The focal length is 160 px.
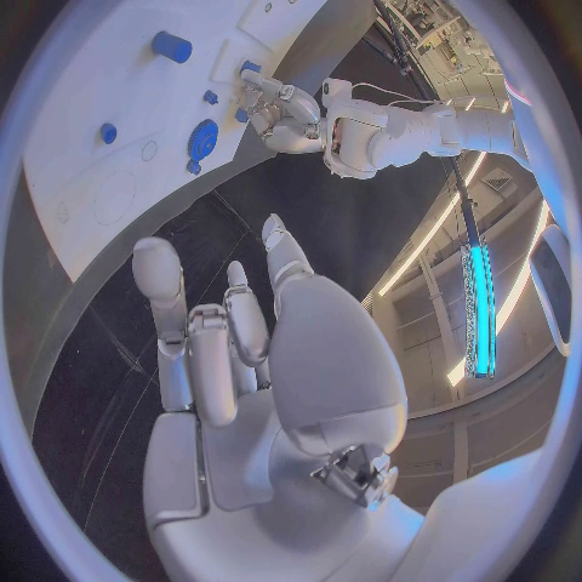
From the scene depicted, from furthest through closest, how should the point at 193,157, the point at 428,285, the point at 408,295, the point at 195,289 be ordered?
1. the point at 408,295
2. the point at 428,285
3. the point at 195,289
4. the point at 193,157

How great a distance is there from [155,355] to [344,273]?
126.7 centimetres

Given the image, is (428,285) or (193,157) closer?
(193,157)

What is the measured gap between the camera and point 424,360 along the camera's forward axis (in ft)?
6.675

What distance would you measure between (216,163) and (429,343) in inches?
131.19

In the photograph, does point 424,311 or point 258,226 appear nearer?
point 258,226

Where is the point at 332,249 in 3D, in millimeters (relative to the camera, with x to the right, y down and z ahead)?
(342, -239, 1135)

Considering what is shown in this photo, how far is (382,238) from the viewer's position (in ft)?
3.541

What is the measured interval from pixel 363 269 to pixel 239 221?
0.971m

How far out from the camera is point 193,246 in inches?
30.68

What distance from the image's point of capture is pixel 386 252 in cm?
113.4

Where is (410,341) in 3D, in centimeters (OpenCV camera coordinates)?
(220.3, 71.9, 233.2)

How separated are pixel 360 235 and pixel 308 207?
1.362 feet

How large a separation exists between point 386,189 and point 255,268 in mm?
992

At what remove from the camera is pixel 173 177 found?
211 mm

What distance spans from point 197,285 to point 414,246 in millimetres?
3153

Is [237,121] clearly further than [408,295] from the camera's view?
No

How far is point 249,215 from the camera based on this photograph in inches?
40.30

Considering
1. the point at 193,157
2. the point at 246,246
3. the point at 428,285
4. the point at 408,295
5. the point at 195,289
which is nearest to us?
the point at 193,157

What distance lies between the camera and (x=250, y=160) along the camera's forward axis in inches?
19.09

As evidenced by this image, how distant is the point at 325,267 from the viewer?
1.207 metres

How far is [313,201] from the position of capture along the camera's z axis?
3.214 ft

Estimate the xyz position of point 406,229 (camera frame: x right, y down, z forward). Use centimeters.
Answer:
(94.7, -38.0, 103.6)
